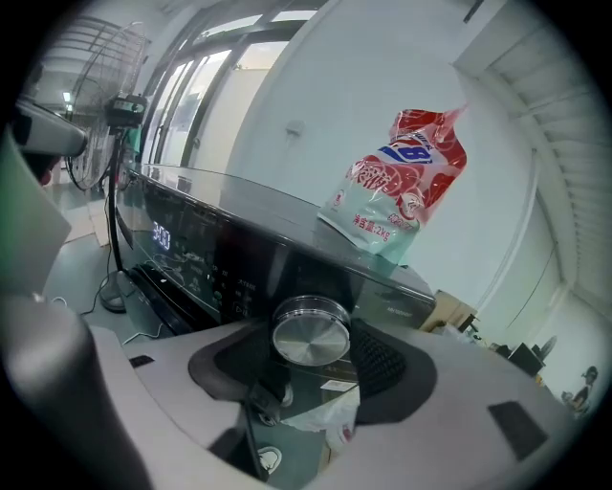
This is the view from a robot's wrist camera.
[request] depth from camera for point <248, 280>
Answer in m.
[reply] The depth is 0.109 m.
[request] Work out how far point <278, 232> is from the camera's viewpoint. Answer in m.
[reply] Somewhere near 0.102 m.
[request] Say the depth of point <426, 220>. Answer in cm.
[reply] Roughly 14.5 cm from the viewpoint.
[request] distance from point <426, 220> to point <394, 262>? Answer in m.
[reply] Estimated: 0.065 m.
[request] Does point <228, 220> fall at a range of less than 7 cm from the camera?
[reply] No
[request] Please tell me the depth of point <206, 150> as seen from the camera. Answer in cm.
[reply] I'd say 125.6 cm.
